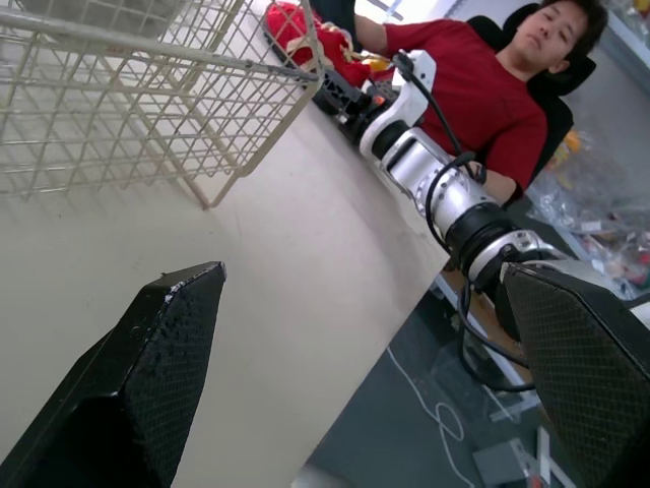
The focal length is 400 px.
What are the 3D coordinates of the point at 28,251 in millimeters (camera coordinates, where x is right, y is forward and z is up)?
(-125, 165, -2)

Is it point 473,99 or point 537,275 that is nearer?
point 537,275

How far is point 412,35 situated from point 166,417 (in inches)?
52.56

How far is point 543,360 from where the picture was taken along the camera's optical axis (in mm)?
86

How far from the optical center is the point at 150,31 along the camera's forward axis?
0.235 meters

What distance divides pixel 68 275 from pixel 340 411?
15.4cm

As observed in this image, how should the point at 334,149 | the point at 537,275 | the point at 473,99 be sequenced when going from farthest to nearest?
the point at 473,99
the point at 334,149
the point at 537,275

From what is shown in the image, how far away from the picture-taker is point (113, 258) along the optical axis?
18.9 centimetres

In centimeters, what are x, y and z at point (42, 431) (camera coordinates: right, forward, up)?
(-4.0, 5.5, -2.6)

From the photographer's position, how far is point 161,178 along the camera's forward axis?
240 millimetres

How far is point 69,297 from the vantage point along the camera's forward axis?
165 millimetres

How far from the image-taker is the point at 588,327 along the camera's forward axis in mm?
69

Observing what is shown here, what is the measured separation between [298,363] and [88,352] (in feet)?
0.561

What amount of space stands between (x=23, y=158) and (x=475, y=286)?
1.068 ft

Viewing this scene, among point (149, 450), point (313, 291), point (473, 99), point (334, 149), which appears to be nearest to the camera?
point (149, 450)

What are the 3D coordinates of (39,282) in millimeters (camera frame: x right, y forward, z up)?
(-117, 161, -14)

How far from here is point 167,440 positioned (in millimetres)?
68

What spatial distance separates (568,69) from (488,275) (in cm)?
105.1

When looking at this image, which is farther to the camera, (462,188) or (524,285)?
(462,188)

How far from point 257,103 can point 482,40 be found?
1.146 m

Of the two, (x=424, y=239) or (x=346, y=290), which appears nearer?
(x=346, y=290)

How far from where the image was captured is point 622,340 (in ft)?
0.205

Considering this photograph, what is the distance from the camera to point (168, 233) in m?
0.220
